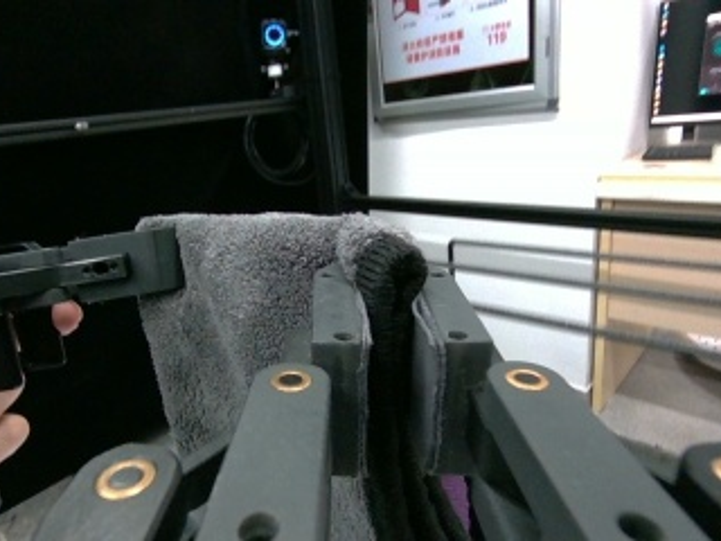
The distance from the camera to pixel 503,181 comes out to 1.49 meters.
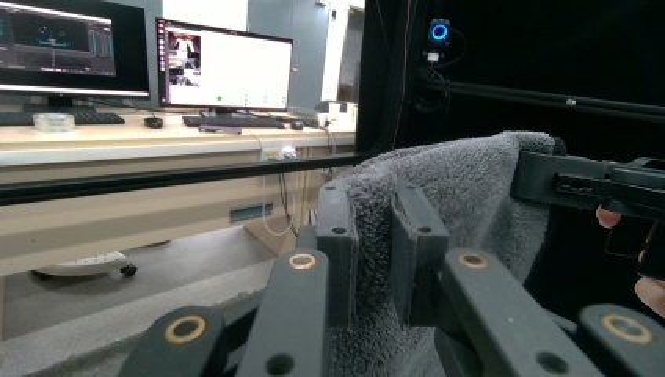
The distance from the camera to pixel 151,44 comes out to 1.44 meters.
